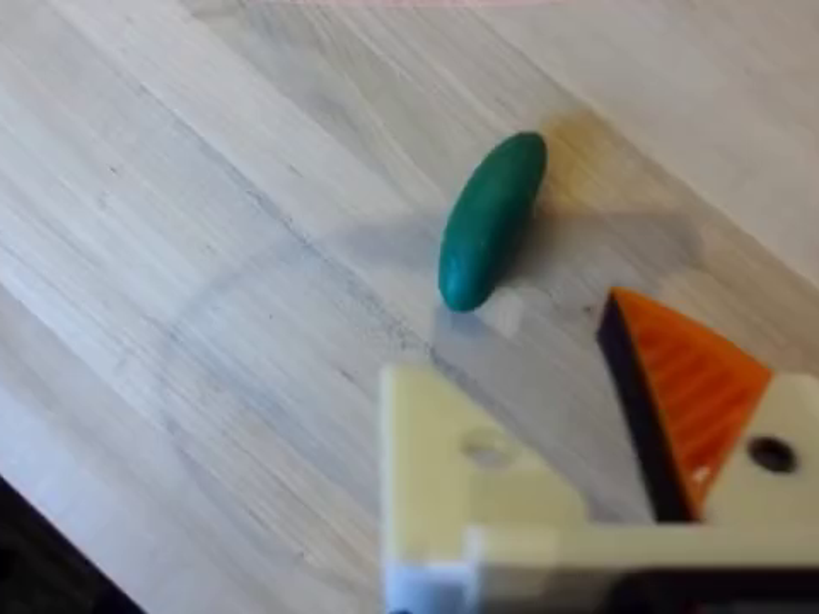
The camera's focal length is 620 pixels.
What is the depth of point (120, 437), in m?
0.346
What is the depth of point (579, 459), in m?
0.305
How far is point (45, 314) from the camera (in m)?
0.357
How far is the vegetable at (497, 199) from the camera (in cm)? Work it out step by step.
True span ≈ 9.2 cm
Edges: (453, 311), (525, 132)
Apparent span = √((525 − 453)² + (311 − 132)²) = 193 px
Depth = focal length × true span ÷ apparent span = 620 × 9.2 ÷ 193 = 29.6 cm
